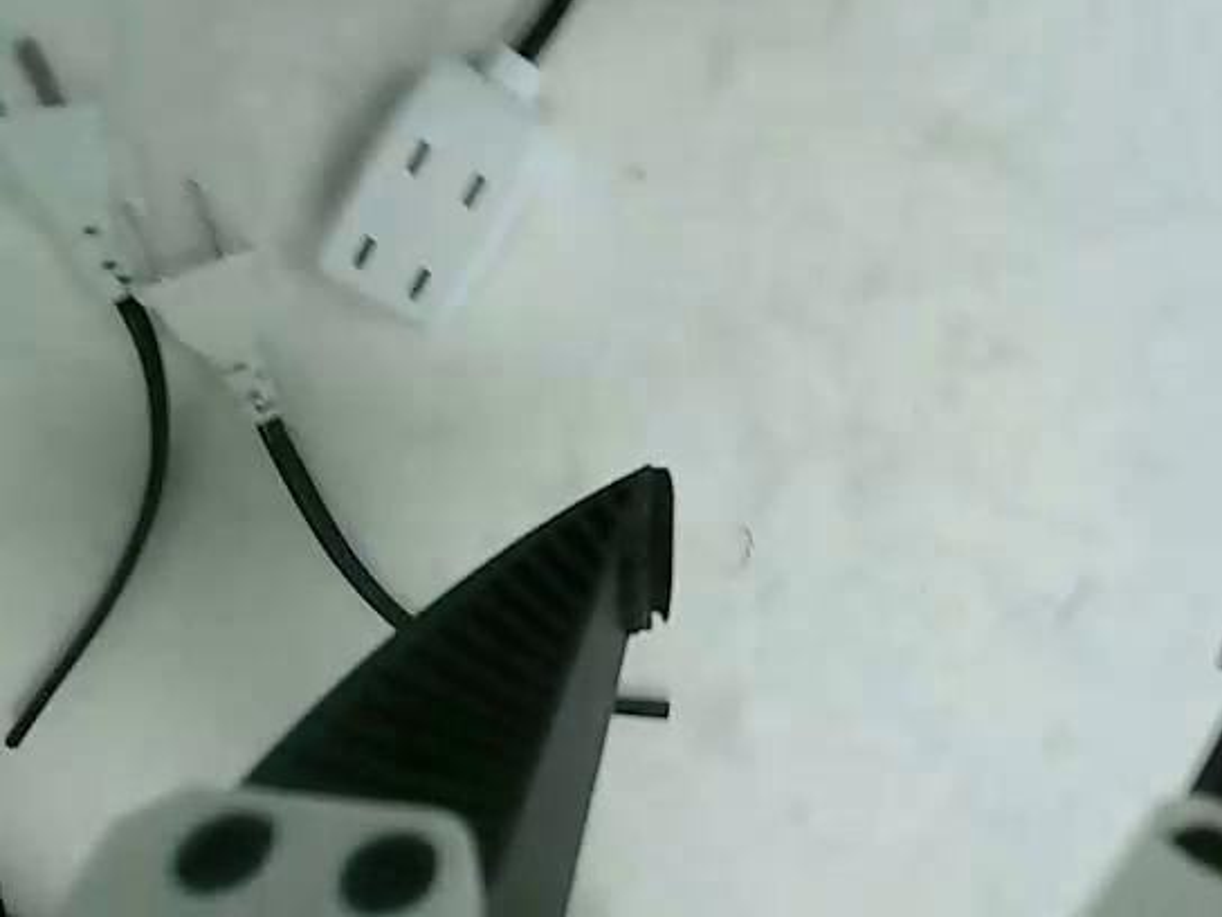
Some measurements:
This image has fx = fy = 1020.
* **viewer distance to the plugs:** 8.8 inches
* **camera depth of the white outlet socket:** 8.6 inches
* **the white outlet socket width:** 1.3 inches
